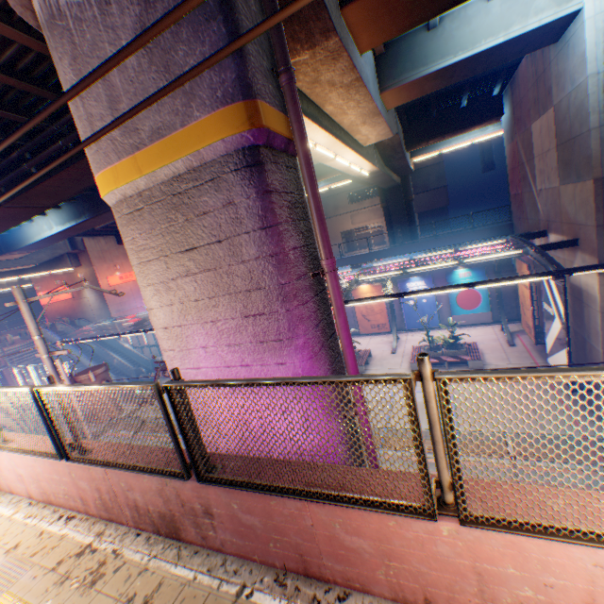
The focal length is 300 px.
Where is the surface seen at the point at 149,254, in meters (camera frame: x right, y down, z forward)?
(-2.50, -0.78, 4.95)

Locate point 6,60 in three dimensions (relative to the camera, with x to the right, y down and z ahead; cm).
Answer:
(-759, -618, 775)

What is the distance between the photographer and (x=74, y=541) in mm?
4297

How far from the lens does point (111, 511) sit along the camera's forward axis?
435 centimetres

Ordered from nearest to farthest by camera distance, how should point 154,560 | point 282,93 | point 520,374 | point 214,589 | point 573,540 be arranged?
1. point 520,374
2. point 573,540
3. point 214,589
4. point 154,560
5. point 282,93

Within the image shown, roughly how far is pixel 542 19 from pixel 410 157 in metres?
17.3

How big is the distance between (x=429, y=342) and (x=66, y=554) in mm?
18620

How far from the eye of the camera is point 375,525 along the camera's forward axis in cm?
255

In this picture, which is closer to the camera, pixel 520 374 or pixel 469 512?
pixel 520 374

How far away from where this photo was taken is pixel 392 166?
2222 centimetres

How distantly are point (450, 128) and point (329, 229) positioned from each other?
89.5 ft

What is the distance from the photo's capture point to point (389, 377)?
207cm

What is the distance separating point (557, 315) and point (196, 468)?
14.2m

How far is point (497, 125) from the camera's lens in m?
23.1

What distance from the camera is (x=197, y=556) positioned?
3588 millimetres

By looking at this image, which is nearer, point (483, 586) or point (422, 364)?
point (422, 364)

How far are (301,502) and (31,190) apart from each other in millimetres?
15703

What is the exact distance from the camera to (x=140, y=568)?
3643 millimetres

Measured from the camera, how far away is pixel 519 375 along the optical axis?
68.7 inches

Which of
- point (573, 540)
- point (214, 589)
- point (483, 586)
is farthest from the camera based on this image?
point (214, 589)

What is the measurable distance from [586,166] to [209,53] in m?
12.2

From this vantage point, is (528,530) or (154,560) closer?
(528,530)

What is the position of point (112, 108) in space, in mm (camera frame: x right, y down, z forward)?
(-2736, -2805, 4367)
